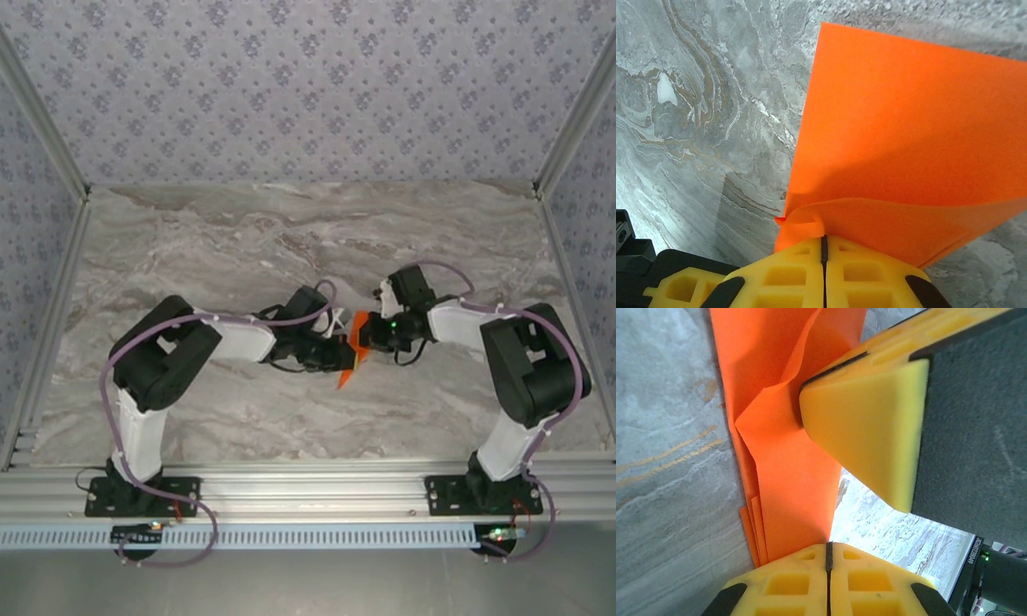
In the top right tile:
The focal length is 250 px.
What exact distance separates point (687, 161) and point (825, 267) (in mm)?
113

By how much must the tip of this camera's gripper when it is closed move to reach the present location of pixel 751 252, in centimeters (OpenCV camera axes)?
(-3.7, 1.4, 3.3)

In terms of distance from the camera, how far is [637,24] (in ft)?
0.474

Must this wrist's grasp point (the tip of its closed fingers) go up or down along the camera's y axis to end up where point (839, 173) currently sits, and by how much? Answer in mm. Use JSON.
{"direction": "up", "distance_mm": 29}

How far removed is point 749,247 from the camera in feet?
0.413

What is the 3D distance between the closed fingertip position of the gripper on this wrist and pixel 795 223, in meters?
0.015

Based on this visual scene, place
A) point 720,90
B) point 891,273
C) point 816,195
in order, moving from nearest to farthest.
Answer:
point 891,273, point 816,195, point 720,90

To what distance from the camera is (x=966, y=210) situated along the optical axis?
0.211 feet

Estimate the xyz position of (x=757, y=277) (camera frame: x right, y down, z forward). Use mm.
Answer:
(-16, 31, 63)

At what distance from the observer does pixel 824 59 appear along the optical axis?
82 millimetres

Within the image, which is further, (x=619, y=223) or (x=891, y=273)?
(x=619, y=223)

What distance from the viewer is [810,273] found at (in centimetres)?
6.5

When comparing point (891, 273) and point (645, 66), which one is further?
point (645, 66)

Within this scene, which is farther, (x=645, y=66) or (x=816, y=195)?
(x=645, y=66)

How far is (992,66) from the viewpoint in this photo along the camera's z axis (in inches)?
2.27

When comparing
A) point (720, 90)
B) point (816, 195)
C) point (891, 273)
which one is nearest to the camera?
point (891, 273)

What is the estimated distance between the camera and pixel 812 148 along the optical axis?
3.53 inches

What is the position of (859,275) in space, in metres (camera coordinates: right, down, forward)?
(0.011, 0.035, 0.072)

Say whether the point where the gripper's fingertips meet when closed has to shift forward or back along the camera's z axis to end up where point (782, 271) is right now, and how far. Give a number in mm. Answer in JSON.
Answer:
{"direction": "back", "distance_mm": 23}

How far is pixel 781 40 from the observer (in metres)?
0.091

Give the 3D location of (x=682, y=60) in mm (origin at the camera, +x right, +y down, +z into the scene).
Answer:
(-71, -48, 127)

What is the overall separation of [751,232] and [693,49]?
0.093m

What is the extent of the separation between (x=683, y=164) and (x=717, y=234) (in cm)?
4.5

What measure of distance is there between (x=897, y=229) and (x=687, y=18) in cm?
13.1

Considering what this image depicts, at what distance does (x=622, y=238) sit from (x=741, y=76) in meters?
0.106

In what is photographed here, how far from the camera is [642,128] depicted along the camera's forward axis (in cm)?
16.8
